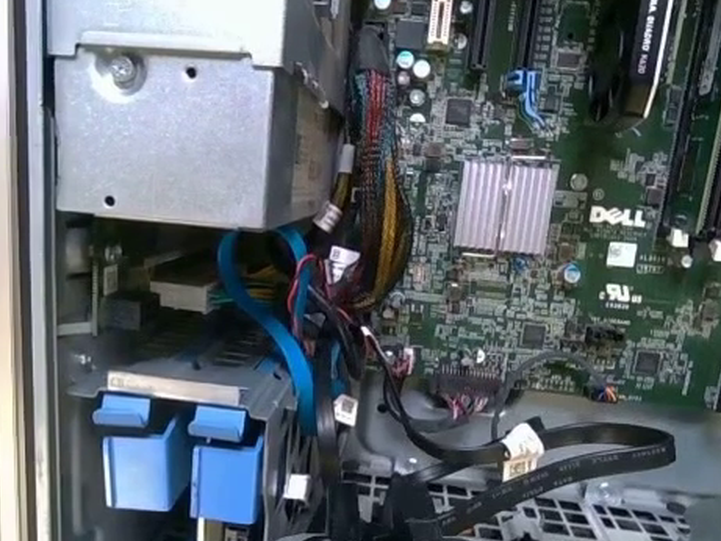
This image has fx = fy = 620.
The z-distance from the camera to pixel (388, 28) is 29 cm.
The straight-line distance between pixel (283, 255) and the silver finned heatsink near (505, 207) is 11 cm.
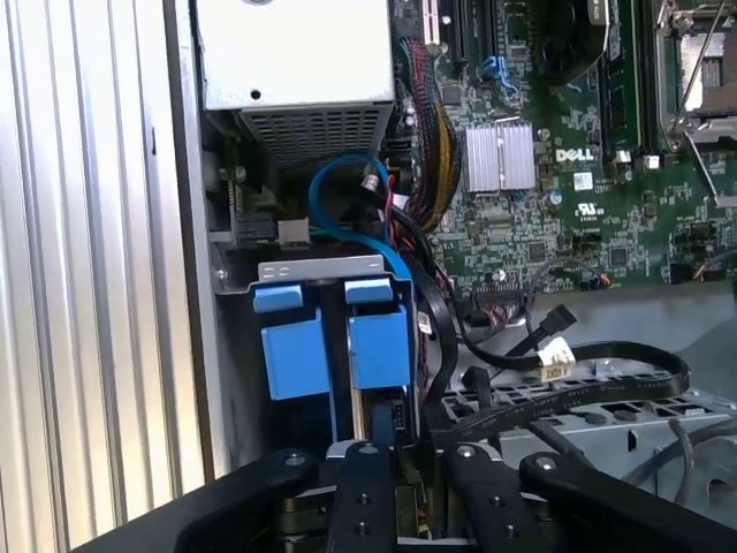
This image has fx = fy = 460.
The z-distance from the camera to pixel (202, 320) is 14 cm.
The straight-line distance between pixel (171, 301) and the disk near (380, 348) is 20 cm.
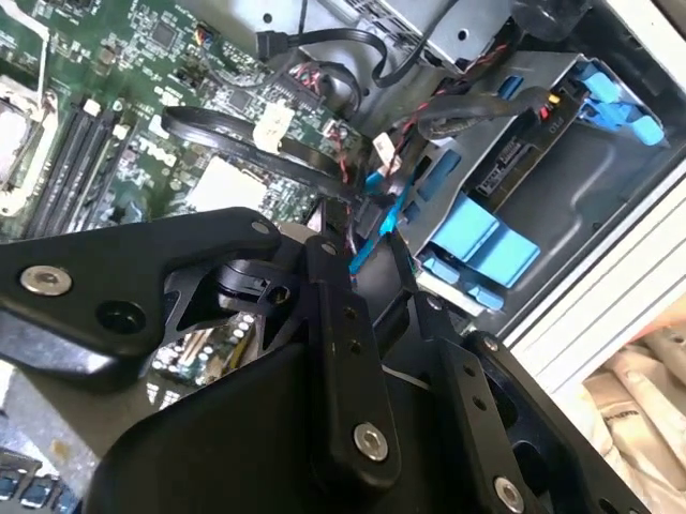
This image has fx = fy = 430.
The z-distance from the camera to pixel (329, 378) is 7 cm.
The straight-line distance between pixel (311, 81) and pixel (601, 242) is 20 cm.
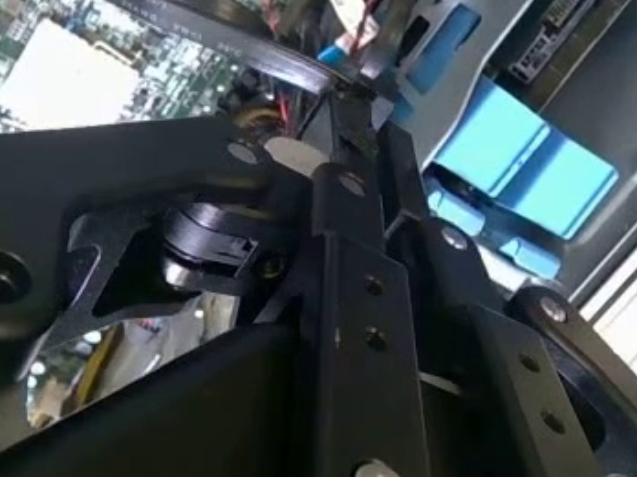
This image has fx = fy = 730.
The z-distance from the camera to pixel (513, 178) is 21 cm.
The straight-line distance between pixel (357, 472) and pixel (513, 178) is 16 cm.
